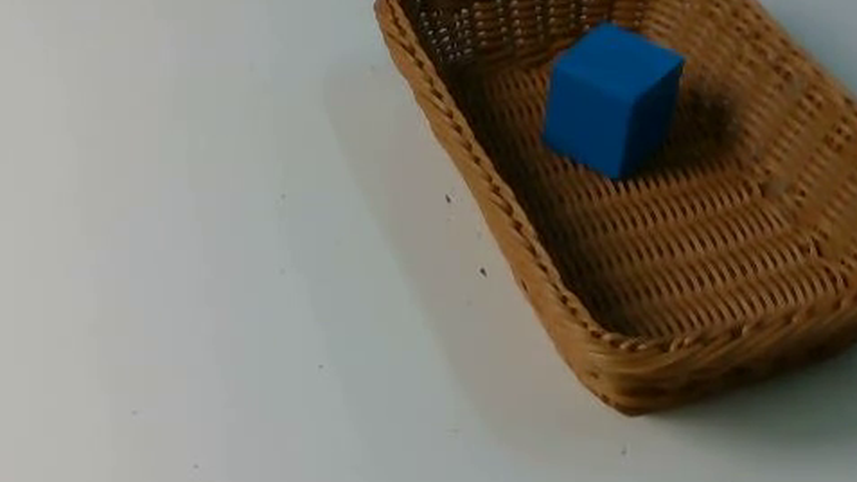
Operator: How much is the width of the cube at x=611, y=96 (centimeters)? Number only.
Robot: 7.2
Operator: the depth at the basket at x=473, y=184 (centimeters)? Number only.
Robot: 51.0
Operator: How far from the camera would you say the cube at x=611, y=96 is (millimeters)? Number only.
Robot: 543
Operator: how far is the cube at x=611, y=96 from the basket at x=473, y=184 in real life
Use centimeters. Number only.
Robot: 9.0
